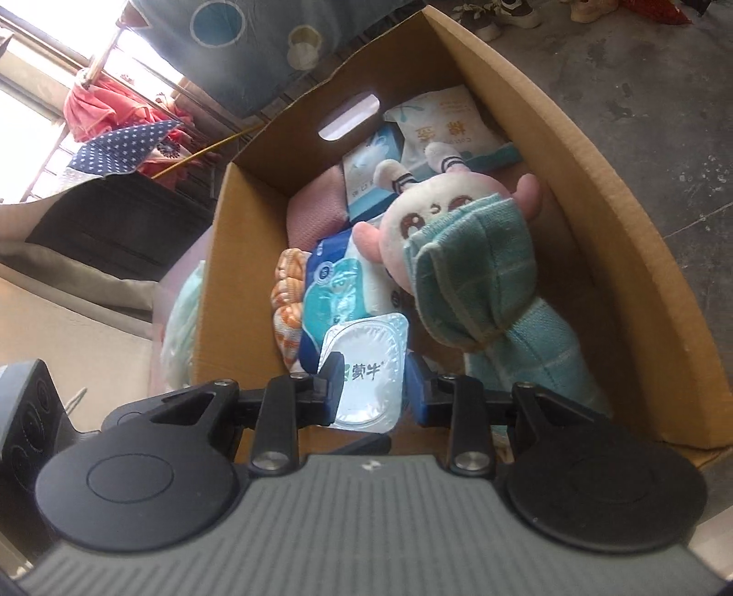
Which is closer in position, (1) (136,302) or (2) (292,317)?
(2) (292,317)

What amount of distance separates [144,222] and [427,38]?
90.9cm

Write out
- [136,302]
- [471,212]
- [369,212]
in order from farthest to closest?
[136,302] > [369,212] > [471,212]

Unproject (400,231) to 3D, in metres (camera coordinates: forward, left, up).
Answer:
(0.210, -0.017, 0.034)

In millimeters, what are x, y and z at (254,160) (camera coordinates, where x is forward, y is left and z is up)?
(380, 145, 155)

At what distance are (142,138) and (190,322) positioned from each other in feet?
2.892

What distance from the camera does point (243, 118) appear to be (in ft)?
4.086

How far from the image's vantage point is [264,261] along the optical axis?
35.1 centimetres

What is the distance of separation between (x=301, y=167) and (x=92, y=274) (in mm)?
643

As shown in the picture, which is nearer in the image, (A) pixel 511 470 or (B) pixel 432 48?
(A) pixel 511 470

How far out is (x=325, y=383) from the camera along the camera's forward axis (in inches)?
3.90

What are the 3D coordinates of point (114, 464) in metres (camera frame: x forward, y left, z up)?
(0.046, 0.051, -0.035)

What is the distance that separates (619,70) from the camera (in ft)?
2.177

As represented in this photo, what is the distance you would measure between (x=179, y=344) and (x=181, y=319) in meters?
0.027

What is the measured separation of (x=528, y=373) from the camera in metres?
0.160

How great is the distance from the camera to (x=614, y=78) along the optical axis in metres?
0.672

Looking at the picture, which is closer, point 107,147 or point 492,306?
point 492,306

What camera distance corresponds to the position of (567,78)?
768 millimetres

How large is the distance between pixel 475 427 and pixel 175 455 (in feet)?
0.209

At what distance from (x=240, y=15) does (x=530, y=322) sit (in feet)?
4.267

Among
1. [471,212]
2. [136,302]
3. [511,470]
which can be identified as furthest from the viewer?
[136,302]

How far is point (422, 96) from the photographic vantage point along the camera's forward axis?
0.320m

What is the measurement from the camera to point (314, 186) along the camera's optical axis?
38.9cm
